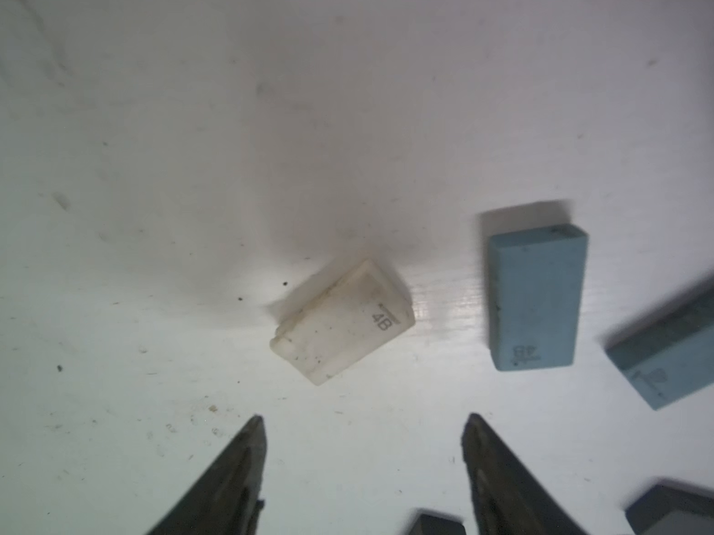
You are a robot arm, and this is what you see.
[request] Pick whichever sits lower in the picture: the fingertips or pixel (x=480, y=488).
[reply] Pixel (x=480, y=488).
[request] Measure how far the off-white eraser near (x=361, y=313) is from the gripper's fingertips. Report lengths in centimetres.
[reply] About 3.4 cm.
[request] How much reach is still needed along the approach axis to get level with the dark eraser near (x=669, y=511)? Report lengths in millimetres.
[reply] About 9 mm.
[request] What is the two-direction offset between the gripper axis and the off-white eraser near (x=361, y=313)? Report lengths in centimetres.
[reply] Left 0.2 cm; up 2.9 cm.
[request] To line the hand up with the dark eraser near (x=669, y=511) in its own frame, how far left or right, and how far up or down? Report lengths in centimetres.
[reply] Right 13.0 cm; down 6.3 cm.
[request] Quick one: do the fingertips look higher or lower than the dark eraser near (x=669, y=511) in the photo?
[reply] Higher.
